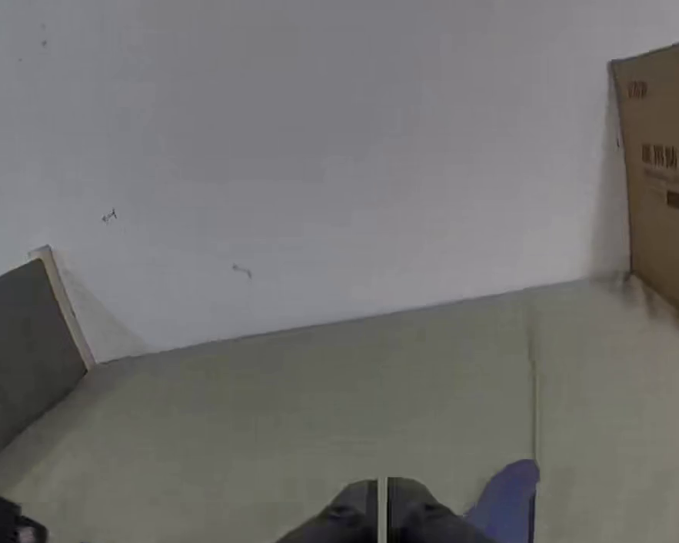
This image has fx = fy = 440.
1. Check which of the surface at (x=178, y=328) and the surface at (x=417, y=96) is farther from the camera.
the surface at (x=178, y=328)
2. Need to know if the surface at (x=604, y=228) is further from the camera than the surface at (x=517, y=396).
yep
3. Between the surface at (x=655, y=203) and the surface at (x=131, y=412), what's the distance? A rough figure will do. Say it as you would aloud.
one thousand one hundred sixty-six millimetres
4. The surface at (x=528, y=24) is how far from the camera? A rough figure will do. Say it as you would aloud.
seven hundred ninety-two millimetres
